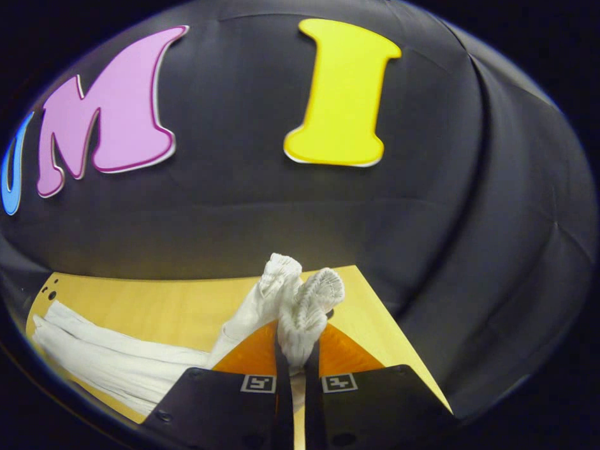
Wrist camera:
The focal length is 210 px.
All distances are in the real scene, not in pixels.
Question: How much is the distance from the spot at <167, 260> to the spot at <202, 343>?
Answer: 27.5 cm

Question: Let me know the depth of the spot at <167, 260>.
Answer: 47.5 cm

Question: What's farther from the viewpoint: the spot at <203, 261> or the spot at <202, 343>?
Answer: the spot at <203, 261>

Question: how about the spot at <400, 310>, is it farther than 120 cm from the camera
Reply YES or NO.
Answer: NO

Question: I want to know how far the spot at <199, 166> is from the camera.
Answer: 31.2 cm

